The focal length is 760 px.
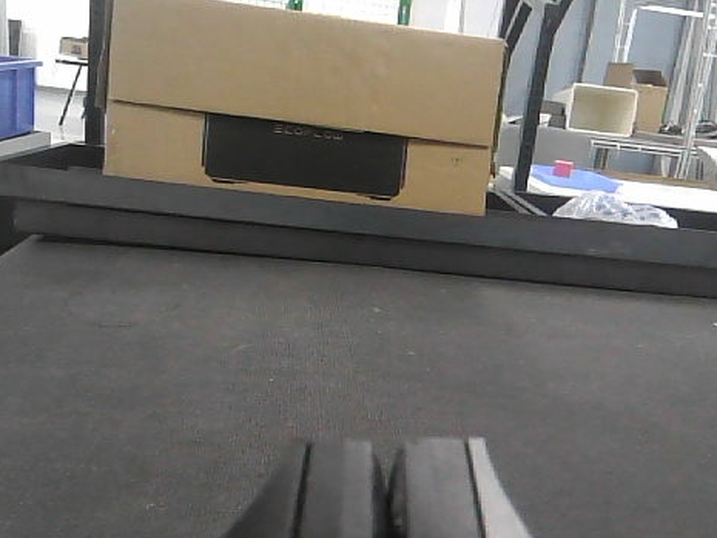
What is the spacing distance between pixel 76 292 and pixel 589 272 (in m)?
0.60

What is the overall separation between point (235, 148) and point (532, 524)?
0.60 m

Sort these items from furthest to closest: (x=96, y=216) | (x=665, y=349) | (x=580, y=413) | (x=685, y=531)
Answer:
(x=96, y=216) > (x=665, y=349) > (x=580, y=413) > (x=685, y=531)

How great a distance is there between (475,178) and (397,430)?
0.48 m

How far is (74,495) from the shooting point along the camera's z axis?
41.4 cm

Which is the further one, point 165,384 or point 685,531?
point 165,384

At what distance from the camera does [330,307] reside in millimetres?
756

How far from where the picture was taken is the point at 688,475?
20.01 inches

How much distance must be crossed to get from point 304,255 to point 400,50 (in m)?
0.27

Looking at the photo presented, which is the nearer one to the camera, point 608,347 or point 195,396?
point 195,396

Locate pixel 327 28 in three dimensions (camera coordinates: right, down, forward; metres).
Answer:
(-0.035, -0.277, 0.881)

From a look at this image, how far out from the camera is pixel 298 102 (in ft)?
2.92

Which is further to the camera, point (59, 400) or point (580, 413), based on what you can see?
point (580, 413)

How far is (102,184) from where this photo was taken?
34.17 inches

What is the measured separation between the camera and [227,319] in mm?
695

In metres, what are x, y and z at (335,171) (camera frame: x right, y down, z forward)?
(-0.028, -0.117, 0.913)

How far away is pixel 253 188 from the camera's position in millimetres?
905

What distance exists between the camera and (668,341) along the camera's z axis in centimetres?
78.1

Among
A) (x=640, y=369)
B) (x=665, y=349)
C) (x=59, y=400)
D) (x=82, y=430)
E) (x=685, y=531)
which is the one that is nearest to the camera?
(x=685, y=531)

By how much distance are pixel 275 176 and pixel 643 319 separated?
0.45 m

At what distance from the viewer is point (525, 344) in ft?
2.37

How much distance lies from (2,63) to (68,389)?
1250 mm

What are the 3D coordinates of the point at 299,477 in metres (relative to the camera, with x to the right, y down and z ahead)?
(-0.008, 0.027, 0.098)
